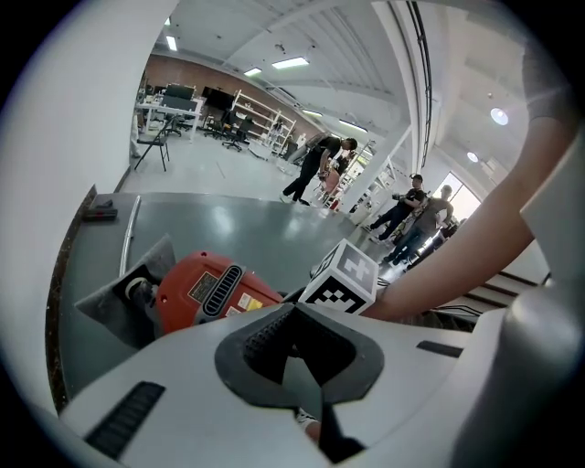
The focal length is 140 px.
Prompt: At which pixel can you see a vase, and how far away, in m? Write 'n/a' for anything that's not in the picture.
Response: n/a

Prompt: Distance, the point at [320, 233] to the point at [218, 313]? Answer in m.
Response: approx. 1.512 m

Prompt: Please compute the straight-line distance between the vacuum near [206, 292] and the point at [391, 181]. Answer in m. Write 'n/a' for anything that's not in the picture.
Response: approx. 5.068 m

